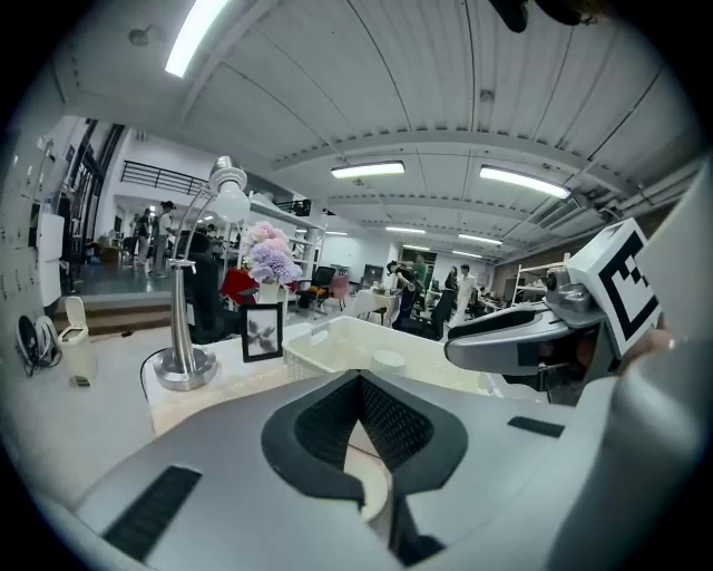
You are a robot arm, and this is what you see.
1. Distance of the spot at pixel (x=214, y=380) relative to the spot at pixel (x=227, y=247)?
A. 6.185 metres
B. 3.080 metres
B
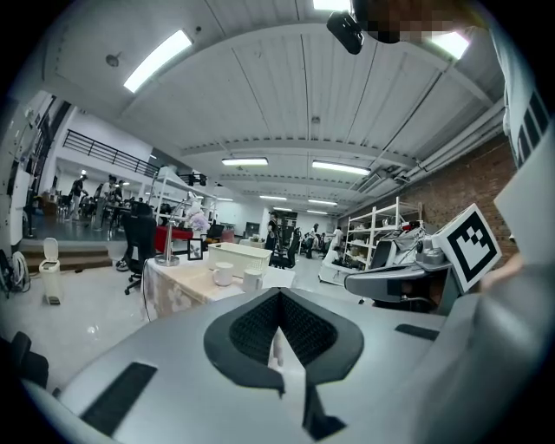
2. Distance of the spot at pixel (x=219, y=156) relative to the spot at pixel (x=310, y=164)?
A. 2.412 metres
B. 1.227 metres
A
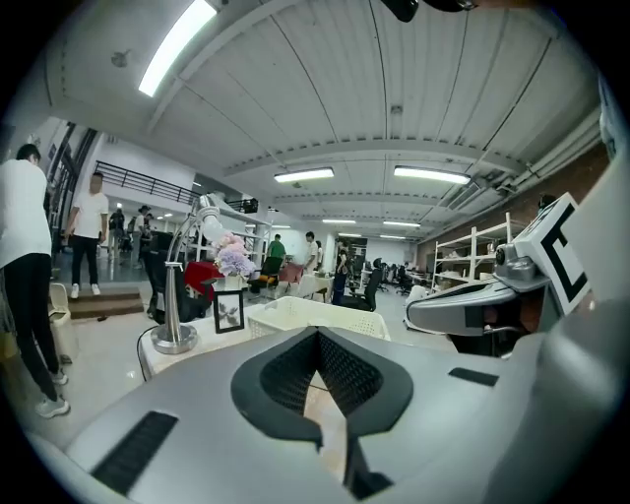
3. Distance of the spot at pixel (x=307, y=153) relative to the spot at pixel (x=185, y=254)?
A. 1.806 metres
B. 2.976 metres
B
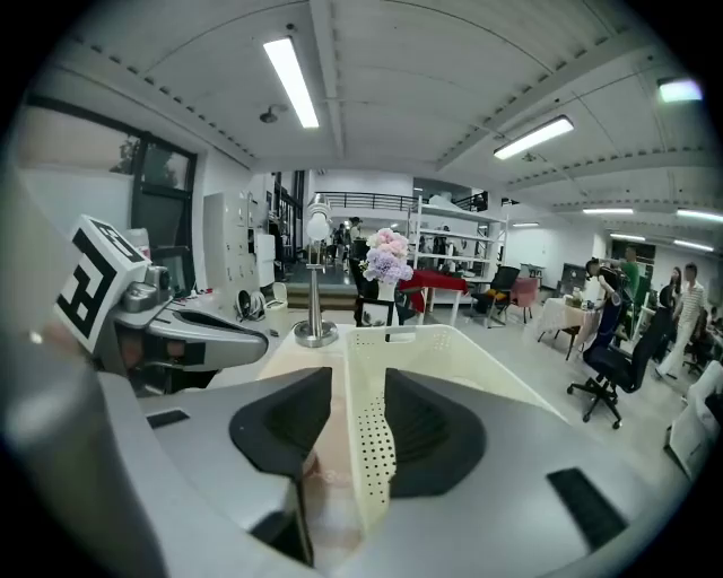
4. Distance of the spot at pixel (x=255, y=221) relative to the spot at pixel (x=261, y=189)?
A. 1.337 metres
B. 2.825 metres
A
